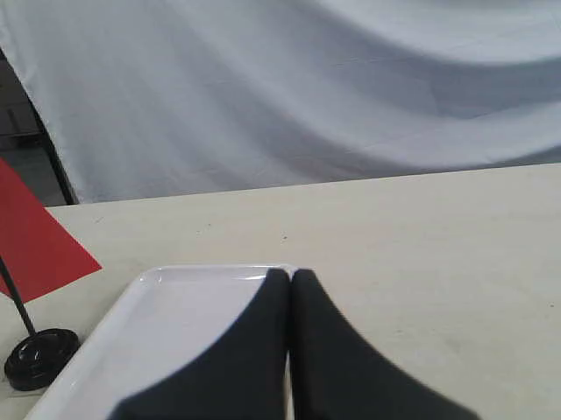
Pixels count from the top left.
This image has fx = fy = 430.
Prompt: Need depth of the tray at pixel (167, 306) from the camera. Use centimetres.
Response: Approximately 46.5 cm.

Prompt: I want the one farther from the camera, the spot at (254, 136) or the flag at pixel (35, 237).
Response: The spot at (254, 136).

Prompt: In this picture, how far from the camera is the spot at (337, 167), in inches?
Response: Approximately 50.6 in.

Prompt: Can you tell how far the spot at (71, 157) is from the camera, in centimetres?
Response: Approximately 138.8 cm.

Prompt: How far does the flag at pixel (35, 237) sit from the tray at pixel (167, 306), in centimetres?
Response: Approximately 15.5 cm.

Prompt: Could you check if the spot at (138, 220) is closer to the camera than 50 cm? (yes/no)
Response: No.

